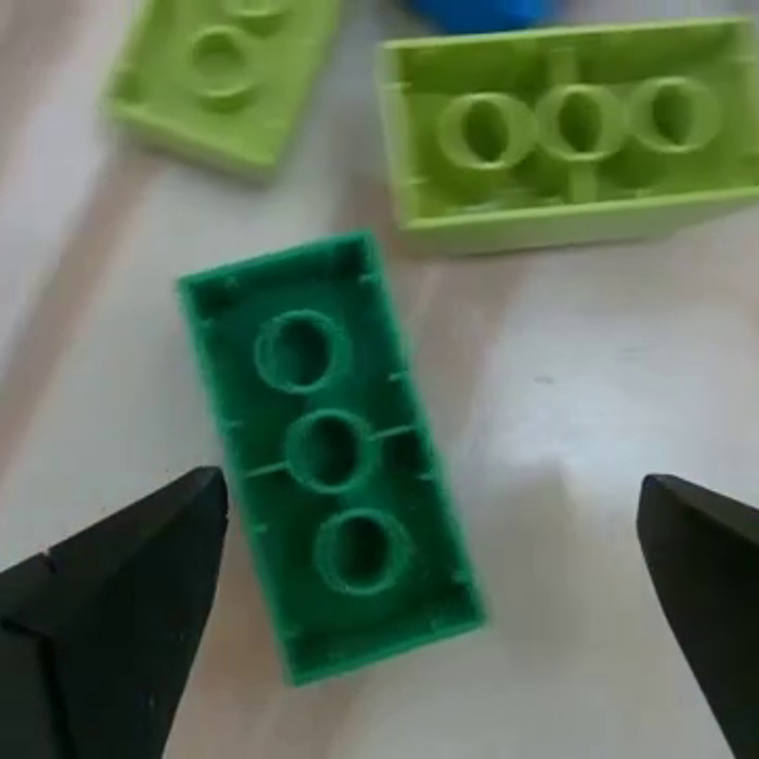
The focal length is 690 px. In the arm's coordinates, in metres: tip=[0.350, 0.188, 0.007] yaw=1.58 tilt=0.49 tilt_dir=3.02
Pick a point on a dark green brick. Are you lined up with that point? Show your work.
Dark green brick: pixel (329, 454)
Where the gripper would land: (439, 498)
Error right in the image ≈ -0.018 m
Error up in the image ≈ 0.006 m
Image right, in the arm's axes = (cos(yaw), sin(yaw)) = (cos(1.58), sin(1.58)) = (-0.009, 1.000)
Image up, in the arm's axes = (-sin(yaw), cos(yaw)) = (-1.000, -0.009)
Move = error right · image right + error up · image up = -0.018 · (-0.009, 1.000) + 0.006 · (-1.000, -0.009) = (-0.006, -0.018) m
Goal = tip + move = (0.350, 0.188) + (-0.006, -0.018) = (0.344, 0.170) m
Distance to move = √((-0.006)² + (-0.018)²) = 0.019 m
Lined up (within 0.02 m)? 0.019 < 0.02, so yes
